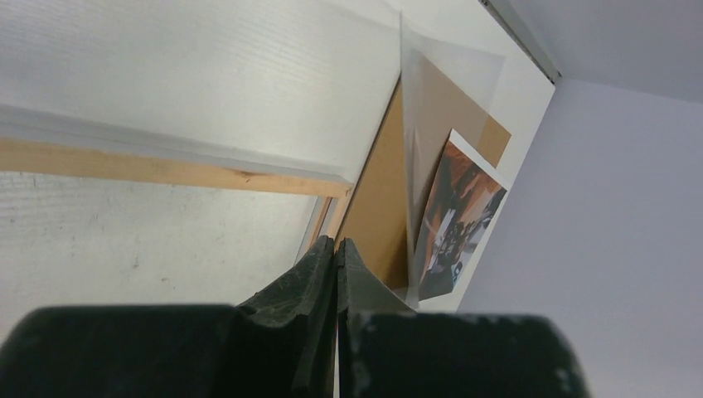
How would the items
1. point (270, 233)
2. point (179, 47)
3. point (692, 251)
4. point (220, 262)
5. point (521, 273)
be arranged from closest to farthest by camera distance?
point (179, 47), point (220, 262), point (270, 233), point (692, 251), point (521, 273)

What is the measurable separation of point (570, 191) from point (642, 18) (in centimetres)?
47.9

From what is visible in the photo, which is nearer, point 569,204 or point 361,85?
point 361,85

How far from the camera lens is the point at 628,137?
75.7 cm

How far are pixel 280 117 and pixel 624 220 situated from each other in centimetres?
82.2

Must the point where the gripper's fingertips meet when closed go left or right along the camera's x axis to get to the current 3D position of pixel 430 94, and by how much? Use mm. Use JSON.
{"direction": "right", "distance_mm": 97}

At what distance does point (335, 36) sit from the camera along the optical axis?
0.275 metres

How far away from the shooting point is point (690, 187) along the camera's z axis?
0.701 m

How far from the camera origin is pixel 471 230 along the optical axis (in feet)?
2.408

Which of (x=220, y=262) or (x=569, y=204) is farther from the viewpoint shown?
(x=569, y=204)

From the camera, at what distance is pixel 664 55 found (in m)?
0.511

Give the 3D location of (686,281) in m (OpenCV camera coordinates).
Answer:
(0.676, 0.156, 0.710)

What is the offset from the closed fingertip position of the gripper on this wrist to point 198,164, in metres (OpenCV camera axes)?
(-0.088, -0.041, 0.071)

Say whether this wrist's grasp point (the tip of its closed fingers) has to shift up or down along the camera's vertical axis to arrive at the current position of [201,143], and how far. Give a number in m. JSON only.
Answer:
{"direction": "up", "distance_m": 0.056}

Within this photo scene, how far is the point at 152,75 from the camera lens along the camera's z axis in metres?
0.195

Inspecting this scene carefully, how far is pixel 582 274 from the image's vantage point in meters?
0.819

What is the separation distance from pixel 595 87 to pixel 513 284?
49.9 cm

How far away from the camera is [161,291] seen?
0.257m

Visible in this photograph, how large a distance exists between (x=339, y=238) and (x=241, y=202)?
14.4 cm

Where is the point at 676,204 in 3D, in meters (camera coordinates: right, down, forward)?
(0.661, 0.002, 0.715)

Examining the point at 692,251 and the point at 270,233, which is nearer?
the point at 270,233

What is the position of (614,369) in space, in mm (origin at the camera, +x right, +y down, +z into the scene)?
(591, 369, 789)

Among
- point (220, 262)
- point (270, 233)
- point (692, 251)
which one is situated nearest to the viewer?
point (220, 262)

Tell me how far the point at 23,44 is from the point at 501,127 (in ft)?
2.022

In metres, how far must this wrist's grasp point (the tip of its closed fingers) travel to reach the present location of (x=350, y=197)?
0.235

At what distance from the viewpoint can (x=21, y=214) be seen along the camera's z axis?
178 mm

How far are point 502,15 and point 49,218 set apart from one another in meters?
0.514
